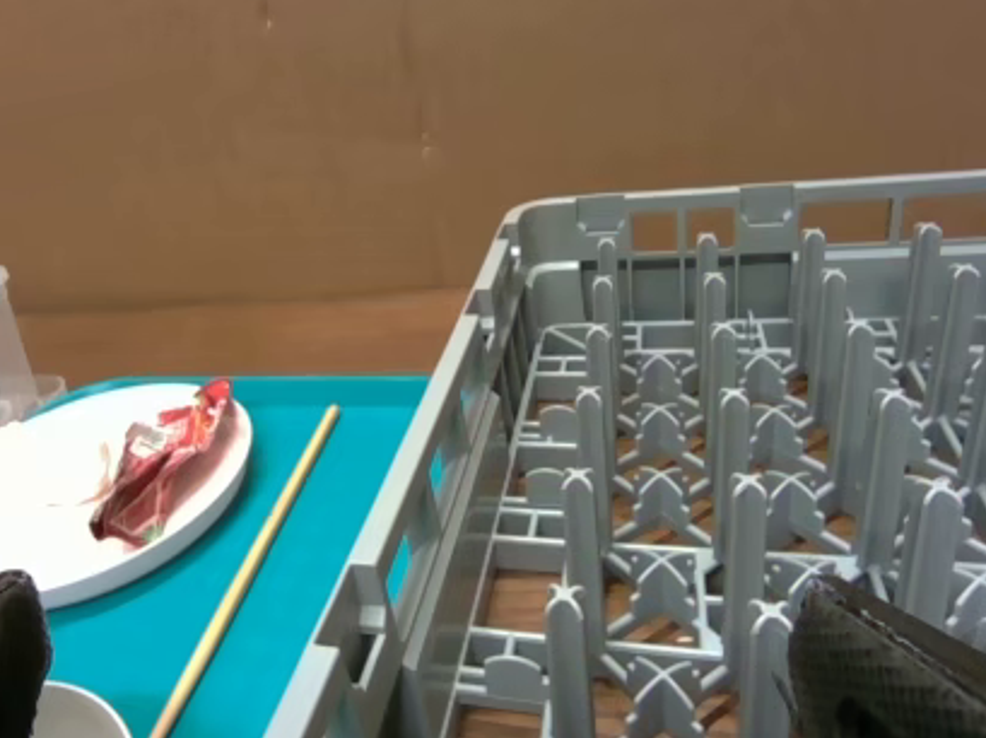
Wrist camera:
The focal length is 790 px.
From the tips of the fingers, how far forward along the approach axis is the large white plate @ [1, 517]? Around 27.6 centimeters.
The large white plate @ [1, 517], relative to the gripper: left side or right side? Left.
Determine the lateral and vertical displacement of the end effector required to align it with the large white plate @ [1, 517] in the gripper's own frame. Left by 23.2 centimeters, down by 20.3 centimeters.
